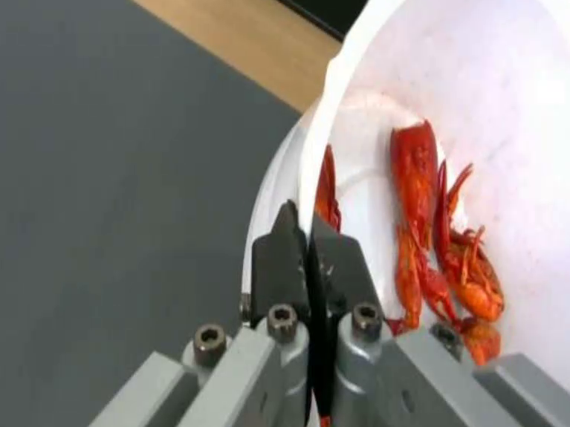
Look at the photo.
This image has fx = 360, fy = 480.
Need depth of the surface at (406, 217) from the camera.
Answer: 23.4 centimetres
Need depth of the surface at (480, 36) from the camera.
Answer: 20.6 centimetres
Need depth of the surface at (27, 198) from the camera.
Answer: 26.0 centimetres
